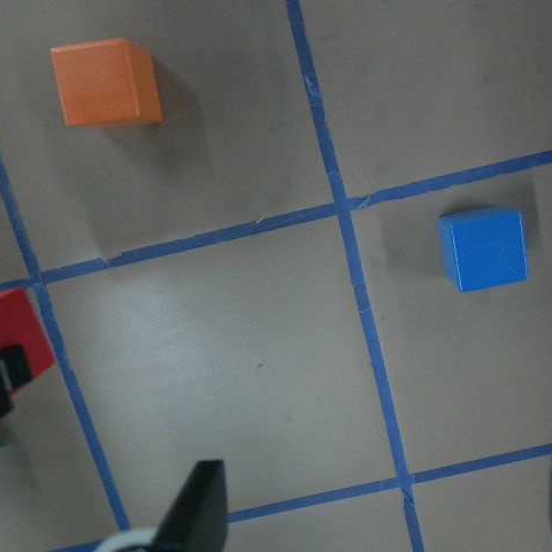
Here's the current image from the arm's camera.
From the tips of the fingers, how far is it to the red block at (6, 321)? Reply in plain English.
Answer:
About 27.2 centimeters straight-line.
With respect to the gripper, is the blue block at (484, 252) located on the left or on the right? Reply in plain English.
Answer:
Right, judging by the image.
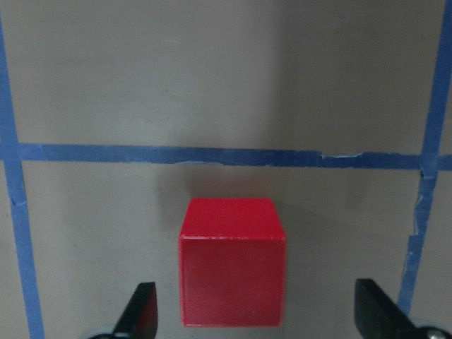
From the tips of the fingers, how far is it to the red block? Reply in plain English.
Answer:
About 3.1 centimeters straight-line.
